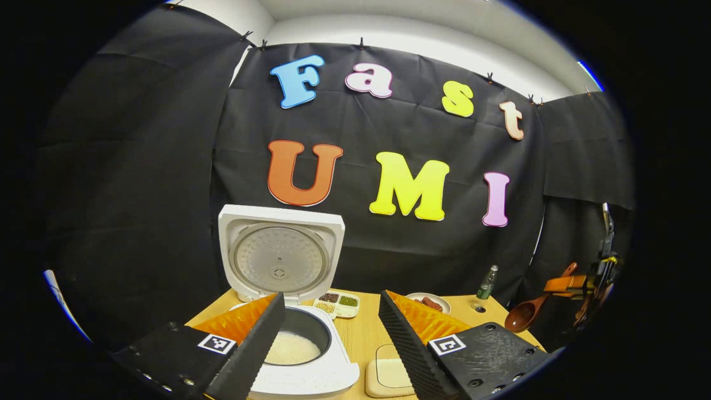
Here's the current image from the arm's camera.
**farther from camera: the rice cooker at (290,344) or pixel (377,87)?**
pixel (377,87)

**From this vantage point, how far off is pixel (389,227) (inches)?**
32.2 inches

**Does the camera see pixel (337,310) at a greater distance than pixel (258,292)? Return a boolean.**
true

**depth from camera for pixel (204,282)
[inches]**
25.4 inches

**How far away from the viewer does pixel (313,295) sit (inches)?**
15.3 inches

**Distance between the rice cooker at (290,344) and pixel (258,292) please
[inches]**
6.4 inches

